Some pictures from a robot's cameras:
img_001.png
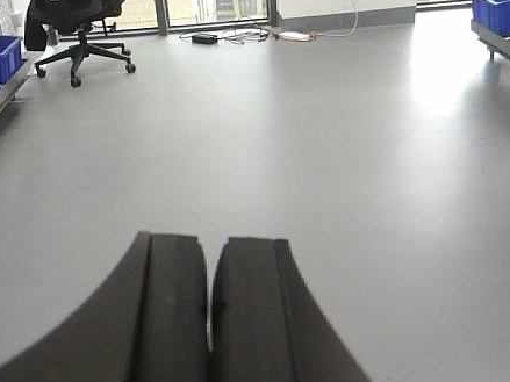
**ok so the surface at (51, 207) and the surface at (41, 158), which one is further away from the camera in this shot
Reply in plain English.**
Of the pair the surface at (51, 207) and the surface at (41, 158), the one farther out is the surface at (41, 158).

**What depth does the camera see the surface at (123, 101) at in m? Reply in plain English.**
Looking through the camera, the surface at (123, 101) is about 3.00 meters away.

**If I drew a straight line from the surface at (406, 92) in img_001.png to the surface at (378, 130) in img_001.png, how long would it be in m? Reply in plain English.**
The straight-line distance between the surface at (406, 92) in img_001.png and the surface at (378, 130) in img_001.png is 0.49 meters.

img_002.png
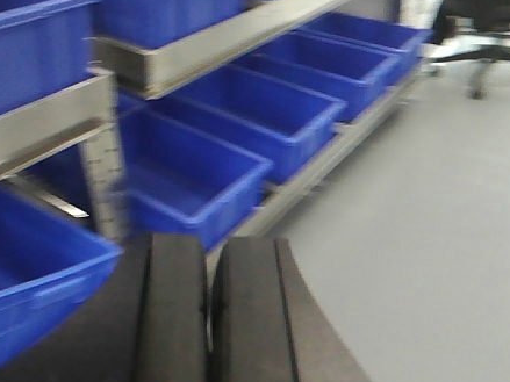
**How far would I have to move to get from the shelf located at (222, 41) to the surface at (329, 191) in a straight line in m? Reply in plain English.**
Measured point to point, the shelf located at (222, 41) and the surface at (329, 191) are 0.91 meters apart.

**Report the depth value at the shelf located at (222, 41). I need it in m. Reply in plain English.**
Measured from the camera, the shelf located at (222, 41) is 1.32 meters away.

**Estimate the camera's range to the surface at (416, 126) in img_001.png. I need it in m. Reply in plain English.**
The depth of the surface at (416, 126) in img_001.png is 2.50 meters.

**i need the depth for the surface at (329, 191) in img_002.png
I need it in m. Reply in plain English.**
The surface at (329, 191) in img_002.png is at a depth of 2.08 meters.

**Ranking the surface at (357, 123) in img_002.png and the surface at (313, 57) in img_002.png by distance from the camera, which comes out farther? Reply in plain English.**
Between the surface at (357, 123) in img_002.png and the surface at (313, 57) in img_002.png, the greater distance from the camera belongs to the surface at (313, 57) in img_002.png.

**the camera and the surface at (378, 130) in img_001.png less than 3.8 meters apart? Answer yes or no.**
Yes

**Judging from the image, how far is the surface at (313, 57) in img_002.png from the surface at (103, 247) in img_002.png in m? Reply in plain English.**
Straight-line distance, the surface at (313, 57) in img_002.png to the surface at (103, 247) in img_002.png: 1.76 meters.

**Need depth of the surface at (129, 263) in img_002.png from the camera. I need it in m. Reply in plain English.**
The surface at (129, 263) in img_002.png appears at a camera distance of 0.11 meters.

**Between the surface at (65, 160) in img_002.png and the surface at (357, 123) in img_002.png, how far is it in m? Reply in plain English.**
distance from the surface at (357, 123) in img_002.png to the surface at (65, 160) in img_002.png is roughly 1.26 meters

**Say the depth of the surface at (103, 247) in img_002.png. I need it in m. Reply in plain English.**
The surface at (103, 247) in img_002.png has a depth from the camera of 1.09 meters.

